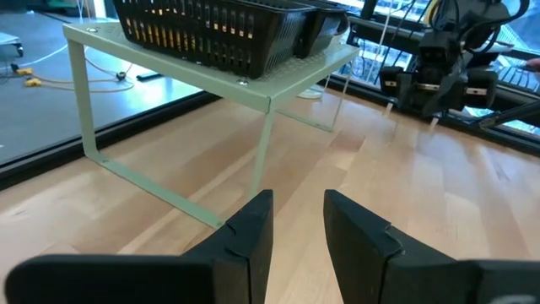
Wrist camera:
**Could you tell me the side and height adjustment to line the gripper up with the riser at x=253, y=92? Reply in plain English.**
Jog 24 mm to the left and 31 mm up.

**How far in front of the end effector tip, along its axis, is the riser at x=253, y=92? Reply in plain English.**
101 mm in the pointing direction.

